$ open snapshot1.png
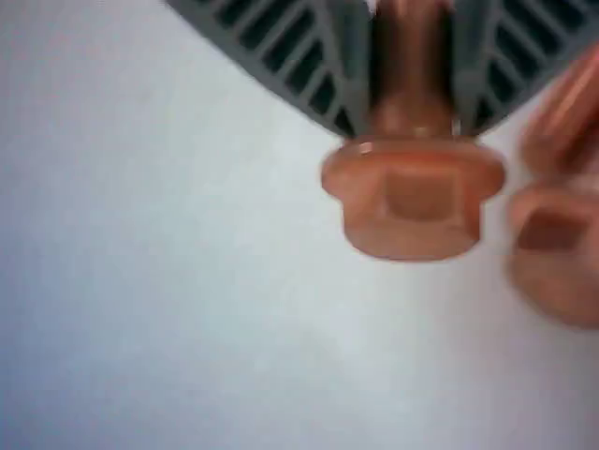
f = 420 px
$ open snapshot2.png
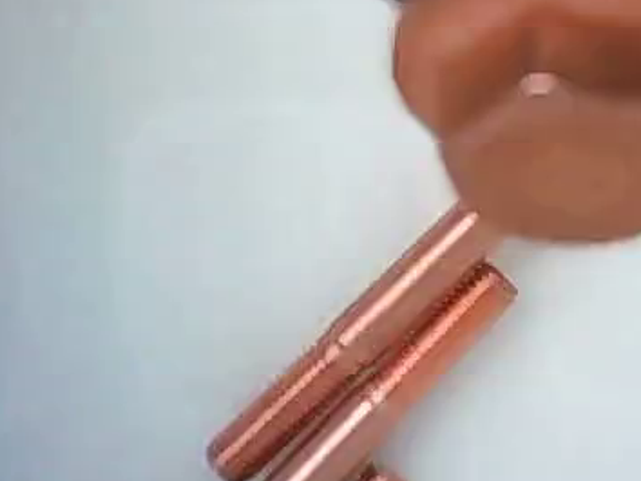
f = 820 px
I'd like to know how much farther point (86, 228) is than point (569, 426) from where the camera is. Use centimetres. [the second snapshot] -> approx. 4.8 centimeters
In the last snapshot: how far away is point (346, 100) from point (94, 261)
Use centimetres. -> approx. 12.0 centimeters
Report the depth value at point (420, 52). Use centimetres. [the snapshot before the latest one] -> approx. 7.1 centimeters
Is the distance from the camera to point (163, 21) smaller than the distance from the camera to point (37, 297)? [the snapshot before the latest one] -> yes
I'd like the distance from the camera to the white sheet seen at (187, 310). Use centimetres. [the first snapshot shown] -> approx. 18.1 centimeters
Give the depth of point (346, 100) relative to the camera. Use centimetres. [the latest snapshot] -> approx. 32.0 centimeters
